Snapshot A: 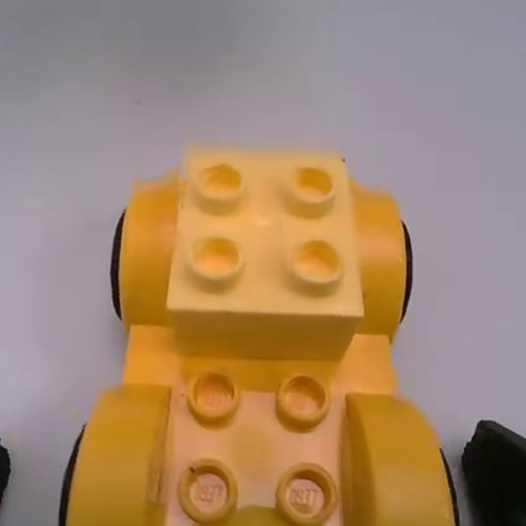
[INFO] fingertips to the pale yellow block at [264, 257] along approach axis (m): 0.006
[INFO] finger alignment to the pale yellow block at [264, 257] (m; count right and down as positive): (+0.005, -0.039)
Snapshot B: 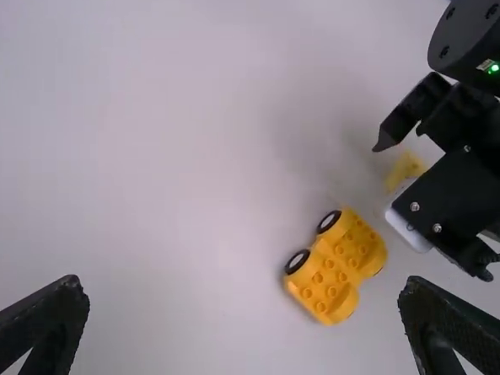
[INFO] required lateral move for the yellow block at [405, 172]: right
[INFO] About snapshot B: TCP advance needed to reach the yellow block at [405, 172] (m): 0.227
